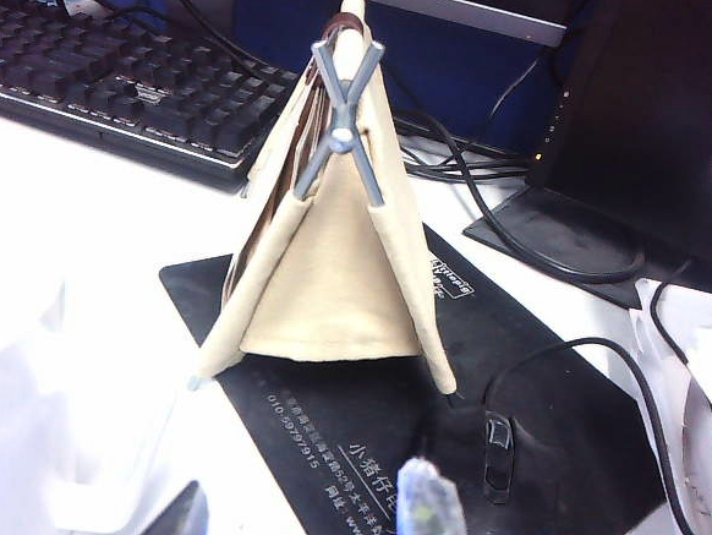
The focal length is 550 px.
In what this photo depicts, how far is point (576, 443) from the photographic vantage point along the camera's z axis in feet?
0.954

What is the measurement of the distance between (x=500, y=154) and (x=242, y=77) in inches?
10.61

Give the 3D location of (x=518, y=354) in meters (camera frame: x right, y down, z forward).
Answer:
(0.098, 0.053, 0.337)

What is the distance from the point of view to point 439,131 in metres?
0.521

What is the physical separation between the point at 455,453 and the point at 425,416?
0.051 meters

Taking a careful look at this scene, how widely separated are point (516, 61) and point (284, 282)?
399mm

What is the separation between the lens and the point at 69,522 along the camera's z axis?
0.626 feet

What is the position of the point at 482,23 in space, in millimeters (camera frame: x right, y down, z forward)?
(96, -185, 427)

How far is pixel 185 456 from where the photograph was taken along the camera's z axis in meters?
0.241

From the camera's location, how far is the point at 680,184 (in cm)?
39.6

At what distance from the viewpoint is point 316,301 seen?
0.240 metres

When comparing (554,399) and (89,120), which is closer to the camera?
(554,399)

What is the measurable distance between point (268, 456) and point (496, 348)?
0.156 m

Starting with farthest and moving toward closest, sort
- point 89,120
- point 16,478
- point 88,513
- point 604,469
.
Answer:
point 89,120, point 604,469, point 88,513, point 16,478

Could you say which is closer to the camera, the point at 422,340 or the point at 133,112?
the point at 422,340

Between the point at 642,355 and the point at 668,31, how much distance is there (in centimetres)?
20.8

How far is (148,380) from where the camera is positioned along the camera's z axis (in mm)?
268

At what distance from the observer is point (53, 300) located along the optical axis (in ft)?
0.463

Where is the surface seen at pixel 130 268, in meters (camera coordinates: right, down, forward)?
(-0.132, 0.001, 0.327)

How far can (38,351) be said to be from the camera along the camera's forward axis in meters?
0.139

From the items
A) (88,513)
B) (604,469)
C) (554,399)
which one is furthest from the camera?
(554,399)

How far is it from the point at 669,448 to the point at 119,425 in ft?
0.872

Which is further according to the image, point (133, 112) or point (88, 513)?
point (133, 112)
